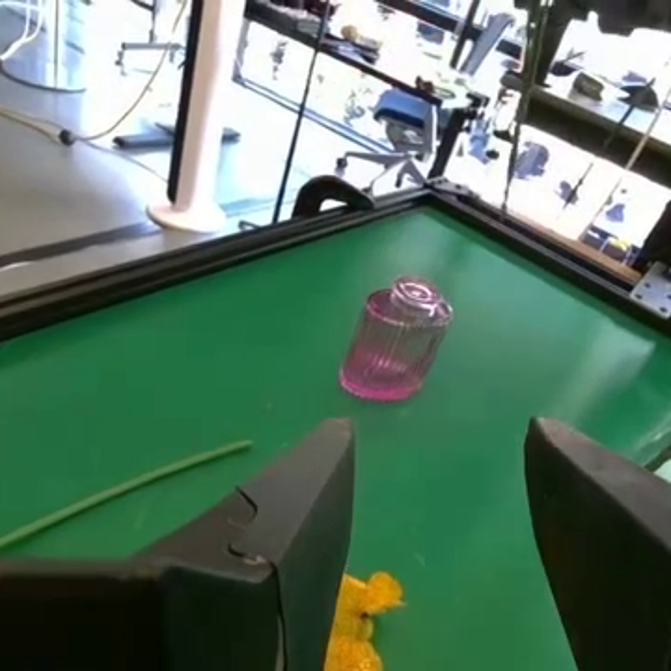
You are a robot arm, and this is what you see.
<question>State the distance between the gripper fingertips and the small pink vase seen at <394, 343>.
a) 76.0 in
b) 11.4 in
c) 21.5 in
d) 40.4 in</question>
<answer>b)</answer>
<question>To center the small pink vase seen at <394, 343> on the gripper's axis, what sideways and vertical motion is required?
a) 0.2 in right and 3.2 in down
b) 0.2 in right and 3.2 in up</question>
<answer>a)</answer>
